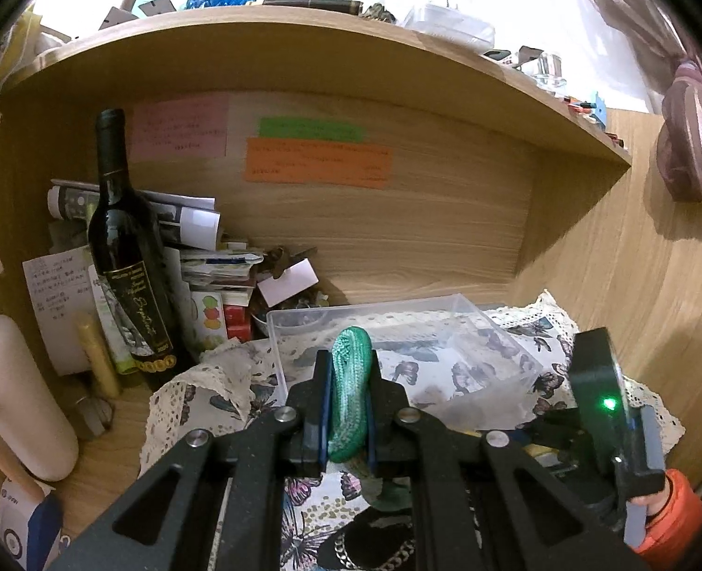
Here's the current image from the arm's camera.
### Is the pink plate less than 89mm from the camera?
Not in view.

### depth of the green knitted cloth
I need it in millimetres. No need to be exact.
89

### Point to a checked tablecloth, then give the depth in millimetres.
Not in this picture.

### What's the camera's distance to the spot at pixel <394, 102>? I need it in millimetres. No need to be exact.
335

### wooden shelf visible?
Yep.

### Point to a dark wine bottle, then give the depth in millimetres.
<129, 270>, 180mm

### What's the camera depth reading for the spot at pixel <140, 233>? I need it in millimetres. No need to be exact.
191

